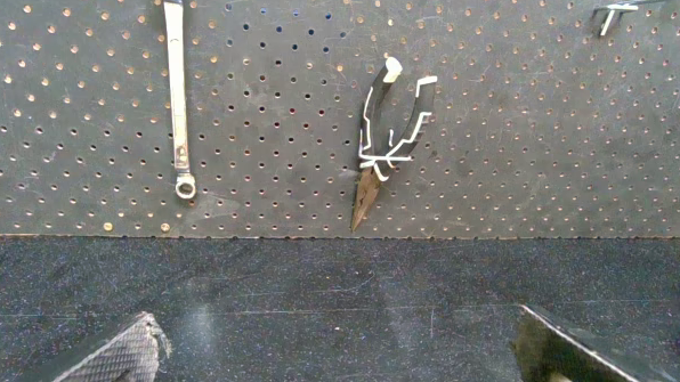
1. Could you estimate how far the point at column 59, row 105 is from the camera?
292 millimeters
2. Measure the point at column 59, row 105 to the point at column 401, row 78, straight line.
286 millimeters
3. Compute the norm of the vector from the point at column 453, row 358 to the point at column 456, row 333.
25 millimeters
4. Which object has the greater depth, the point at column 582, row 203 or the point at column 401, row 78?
the point at column 582, row 203
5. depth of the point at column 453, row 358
274 millimeters
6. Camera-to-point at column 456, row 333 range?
294 millimeters
